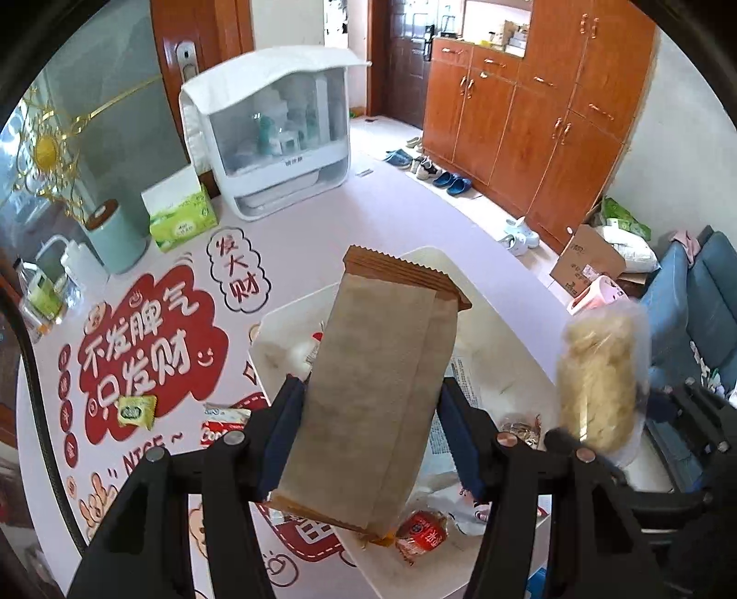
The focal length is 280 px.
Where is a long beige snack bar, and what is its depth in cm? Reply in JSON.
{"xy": [351, 468], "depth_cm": 10.2}
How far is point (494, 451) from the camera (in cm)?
7.0
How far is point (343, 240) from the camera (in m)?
0.45
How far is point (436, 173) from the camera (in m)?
1.84
